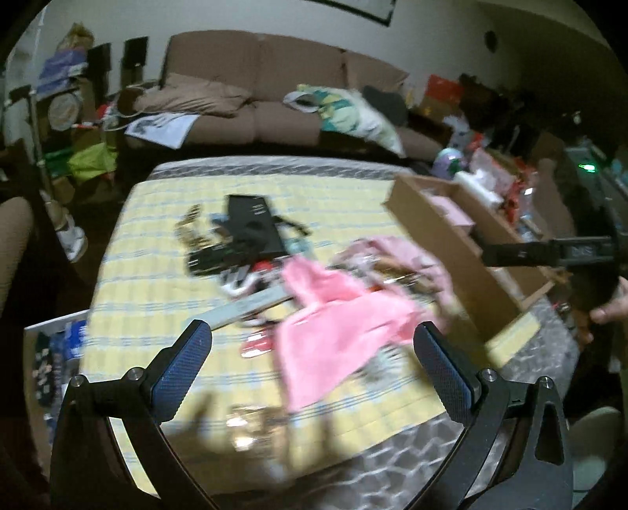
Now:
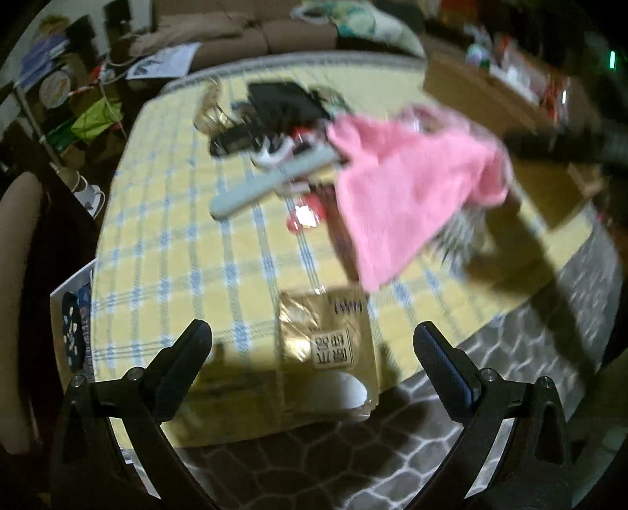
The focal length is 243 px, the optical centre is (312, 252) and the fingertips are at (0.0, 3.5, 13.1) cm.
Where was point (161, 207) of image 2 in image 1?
[143, 312]
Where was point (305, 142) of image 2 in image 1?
[264, 279]
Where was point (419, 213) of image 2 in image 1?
[340, 359]
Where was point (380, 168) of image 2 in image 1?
[314, 321]
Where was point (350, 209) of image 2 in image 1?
[286, 351]
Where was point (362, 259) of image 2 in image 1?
[290, 389]
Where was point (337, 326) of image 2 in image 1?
[267, 433]
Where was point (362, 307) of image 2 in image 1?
[285, 424]
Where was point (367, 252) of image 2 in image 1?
[296, 385]
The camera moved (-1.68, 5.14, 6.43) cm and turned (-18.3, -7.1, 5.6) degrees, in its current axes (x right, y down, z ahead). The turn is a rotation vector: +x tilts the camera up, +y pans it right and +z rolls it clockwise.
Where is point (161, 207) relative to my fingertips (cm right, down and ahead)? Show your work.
Match in image 1: (143, 312)
Lens distortion: too large to triangulate
Estimated depth ≈ 19.9 cm
Right of the camera ≈ -14.5 cm
Down from the camera ≈ -4.3 cm
From the fingertips = (right, down, depth) − fingertips = (-14.5, -4.3, 19.9) − (0.0, 3.5, 13.1) = (-14.5, -7.8, 6.8) cm
Between the fingers? no
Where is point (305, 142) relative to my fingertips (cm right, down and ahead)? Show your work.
Match in image 1: (264, 279)
Lens distortion: too large to triangulate
Estimated depth ≈ 22.2 cm
Right of the camera ≈ -0.7 cm
Down from the camera ≈ -10.8 cm
From the fingertips = (right, down, depth) − fingertips = (-0.7, -10.8, 22.2) − (0.0, 3.5, 13.1) = (-0.7, -14.3, 9.1) cm
Between the fingers? no
